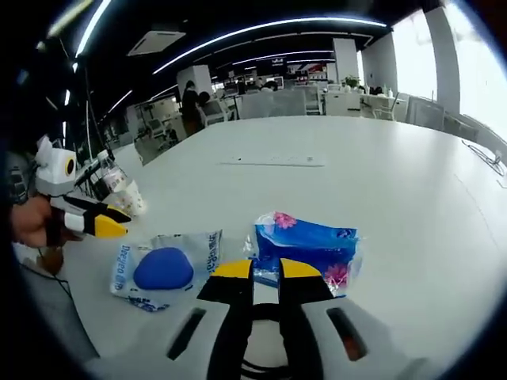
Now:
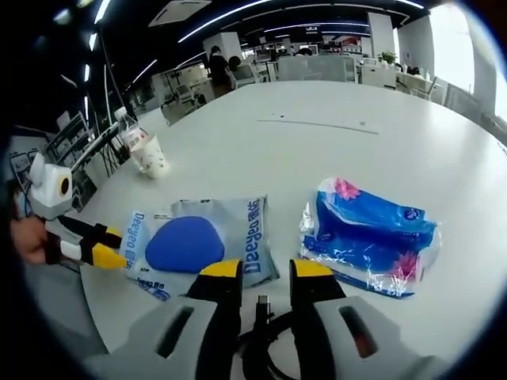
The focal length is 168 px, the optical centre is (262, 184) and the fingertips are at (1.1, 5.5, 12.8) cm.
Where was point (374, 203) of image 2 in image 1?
[309, 229]
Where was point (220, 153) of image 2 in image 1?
[188, 195]
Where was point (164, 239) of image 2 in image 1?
[148, 265]
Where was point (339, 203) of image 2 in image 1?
[277, 232]
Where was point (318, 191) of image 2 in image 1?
[256, 224]
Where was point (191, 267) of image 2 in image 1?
[170, 285]
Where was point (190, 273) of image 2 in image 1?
[169, 290]
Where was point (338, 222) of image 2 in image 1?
[273, 246]
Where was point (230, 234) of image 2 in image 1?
[196, 259]
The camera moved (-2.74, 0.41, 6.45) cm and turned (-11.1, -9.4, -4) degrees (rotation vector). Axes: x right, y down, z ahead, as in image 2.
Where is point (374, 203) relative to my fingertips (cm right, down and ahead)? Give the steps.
Match in image 1: (309, 229)
Lens distortion: too large to triangulate
Depth by eye ≈ 16.0 cm
Right of the camera ≈ 12.8 cm
Down from the camera ≈ 2.2 cm
From the fingertips = (right, down, depth) − fingertips = (12.8, 2.2, 16.0) − (1.1, 5.5, 12.8) = (11.7, -3.3, 3.2) cm
If I closed now, would that point be between the fingertips? no
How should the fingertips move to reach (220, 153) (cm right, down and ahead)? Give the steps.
Match in image 1: (188, 195)
Lens distortion: small
With the camera's turn undone = (188, 195) rotated by (11.1, 9.4, 4) degrees = (219, 159)
Shift in y = 159 − 153 = 6 px, too small to triangulate
Depth by eye ≈ 33.5 cm
Right of the camera ≈ -8.6 cm
Down from the camera ≈ -6.5 cm
From the fingertips = (right, down, depth) − fingertips = (-8.6, -6.5, 33.5) − (1.1, 5.5, 12.8) = (-9.7, -12.0, 20.7) cm
If I closed now, would that point be between the fingertips? no
